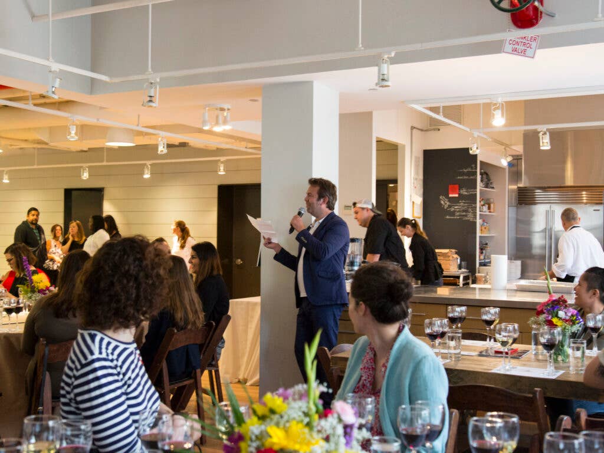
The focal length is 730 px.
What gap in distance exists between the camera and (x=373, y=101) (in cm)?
662

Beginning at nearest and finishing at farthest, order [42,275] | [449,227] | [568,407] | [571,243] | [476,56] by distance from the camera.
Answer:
1. [568,407]
2. [476,56]
3. [42,275]
4. [571,243]
5. [449,227]

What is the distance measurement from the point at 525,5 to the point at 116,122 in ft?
14.0

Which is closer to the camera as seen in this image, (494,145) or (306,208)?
(306,208)

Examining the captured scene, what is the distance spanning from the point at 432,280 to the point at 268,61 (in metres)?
4.35

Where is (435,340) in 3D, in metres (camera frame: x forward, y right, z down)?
(3.95, 0.72, 0.62)

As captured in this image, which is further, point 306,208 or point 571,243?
point 571,243

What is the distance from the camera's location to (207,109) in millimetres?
7016

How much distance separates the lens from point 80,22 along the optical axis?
6488 mm

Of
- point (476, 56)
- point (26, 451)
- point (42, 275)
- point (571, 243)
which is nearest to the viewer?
point (26, 451)

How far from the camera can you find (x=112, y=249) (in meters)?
2.53

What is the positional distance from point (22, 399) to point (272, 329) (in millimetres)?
2027

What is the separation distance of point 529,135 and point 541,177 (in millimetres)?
586

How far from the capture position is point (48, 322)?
4.17m

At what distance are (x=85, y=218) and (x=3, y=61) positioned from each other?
9.03 metres

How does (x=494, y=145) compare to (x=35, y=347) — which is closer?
(x=35, y=347)

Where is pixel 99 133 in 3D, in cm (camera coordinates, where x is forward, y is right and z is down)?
(1070, -297, -137)

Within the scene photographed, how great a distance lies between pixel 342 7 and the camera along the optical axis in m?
5.32

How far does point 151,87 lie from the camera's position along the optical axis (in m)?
5.06

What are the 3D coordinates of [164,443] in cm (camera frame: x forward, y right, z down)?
(177, -34, 53)

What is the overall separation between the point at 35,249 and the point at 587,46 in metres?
8.81

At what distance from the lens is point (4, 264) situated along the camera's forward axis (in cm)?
1477

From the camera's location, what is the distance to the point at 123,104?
696cm
